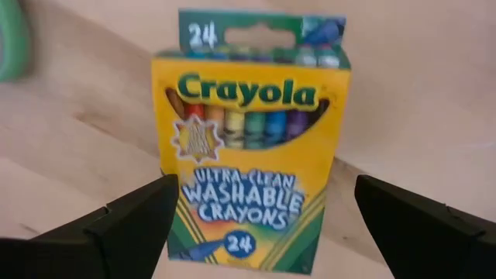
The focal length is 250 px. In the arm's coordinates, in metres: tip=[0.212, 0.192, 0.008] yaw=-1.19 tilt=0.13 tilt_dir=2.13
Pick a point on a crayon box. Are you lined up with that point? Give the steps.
Crayon box: pixel (253, 147)
Spot straight below the gripper: (275, 174)
Error right in the picture ≈ -0.011 m
Error up in the picture ≈ 0.013 m
Picture right, in the arm's axes = (cos(yaw), sin(yaw)) = (cos(-1.19), sin(-1.19)) = (0.372, -0.928)
Picture up, in the arm's axes = (-sin(yaw), cos(yaw)) = (0.928, 0.372)
Move = error right × picture right + error up × picture up = -0.011 × (0.372, -0.928) + 0.013 × (0.928, 0.372) = (0.008, 0.015) m
Target = tip + move = (0.212, 0.192) + (0.008, 0.015) = (0.220, 0.207) m
Distance to move = √(0.008² + 0.015²) = 0.017 m
Lined up (within 0.02 m)? 0.017 < 0.02, so yes
